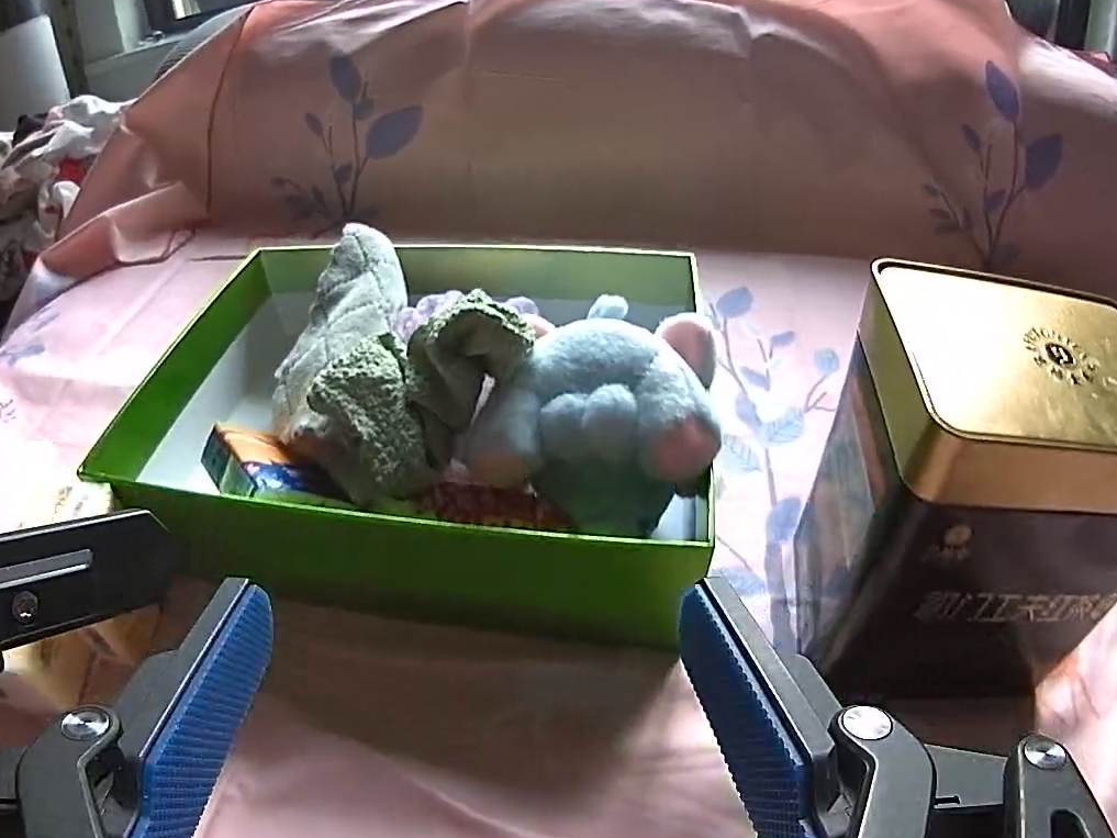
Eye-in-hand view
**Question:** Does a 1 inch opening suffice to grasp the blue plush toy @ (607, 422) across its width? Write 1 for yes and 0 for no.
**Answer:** 0

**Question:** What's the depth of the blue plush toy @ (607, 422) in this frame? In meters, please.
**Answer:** 0.239

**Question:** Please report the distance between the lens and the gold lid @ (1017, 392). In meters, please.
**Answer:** 0.150

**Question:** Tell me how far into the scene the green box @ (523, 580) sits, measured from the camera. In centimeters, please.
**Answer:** 24.6

